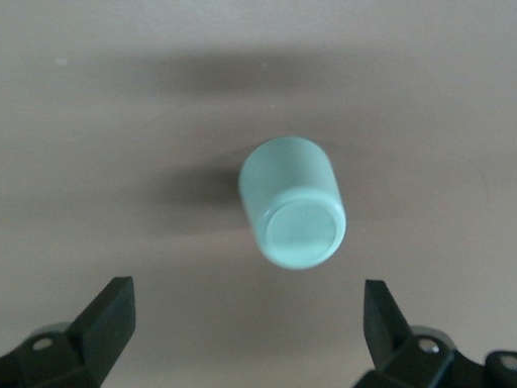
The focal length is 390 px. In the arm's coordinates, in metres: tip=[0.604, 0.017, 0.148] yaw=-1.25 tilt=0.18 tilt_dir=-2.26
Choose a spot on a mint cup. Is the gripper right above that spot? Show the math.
Mint cup: pixel (291, 202)
Going straight down, the gripper lands at: (245, 190)
Offset right in the image ≈ 0.027 m
Offset up in the image ≈ 0.007 m (measured in the arm's xy plane; from this camera angle, the point appears below the landing spot)
Image right, in the arm's axes = (cos(yaw), sin(yaw)) = (cos(-1.25), sin(-1.25)) = (0.315, -0.949)
Image up, in the arm's axes = (-sin(yaw), cos(yaw)) = (0.949, 0.315)
Move = offset right × image right + offset up × image up = 0.027 × (0.315, -0.949) + 0.007 × (0.949, 0.315) = (0.015, -0.023) m
New position = tip + move = (0.604, 0.017) + (0.015, -0.023) = (0.619, -0.006) m
Distance to move = √(0.015² + (-0.023)²) = 0.027 m
Lined up (within 0.02 m)? 0.027 ≥ 0.02, so no
